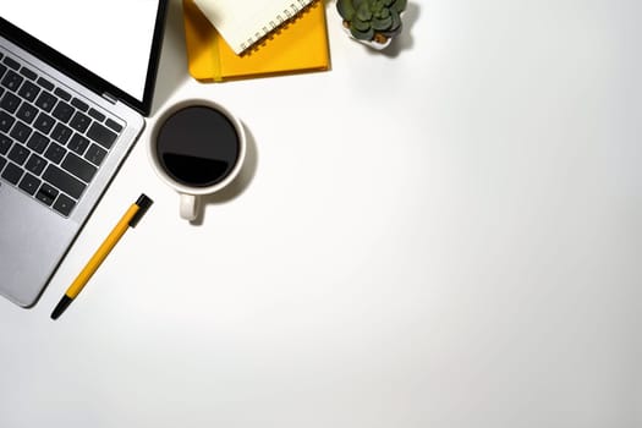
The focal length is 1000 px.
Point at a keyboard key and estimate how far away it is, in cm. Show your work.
Position in the image: (64, 181)
Edges: (44, 170), (81, 192)
Size in pixels = √((81 - 44)² + (192 - 170)²) = 43 px
Physical size ≈ 4.0 cm
Depth = focal length · physical size / size in pixels = 1000 · 4.0 / 43 = 93.0 cm
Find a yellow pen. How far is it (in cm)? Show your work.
Position in the image: (103, 252)
Edges: (51, 318), (147, 197)
Size in pixels = √((147 - 51)² + (318 - 197)²) = 154 px
Physical size ≈ 14.7 cm
Depth = focal length · physical size / size in pixels = 1000 · 14.7 / 154 = 95.5 cm
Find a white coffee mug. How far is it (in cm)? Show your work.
Position in the image: (197, 151)
Edges: (187, 219), (204, 99)
Size in pixels = √((204 - 187)² + (219 - 99)²) = 121 px
Physical size ≈ 11.2 cm
Depth = focal length · physical size / size in pixels = 1000 · 11.2 / 121 = 92.6 cm
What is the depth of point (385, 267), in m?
0.989
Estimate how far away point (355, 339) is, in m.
0.988
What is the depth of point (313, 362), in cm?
98.5
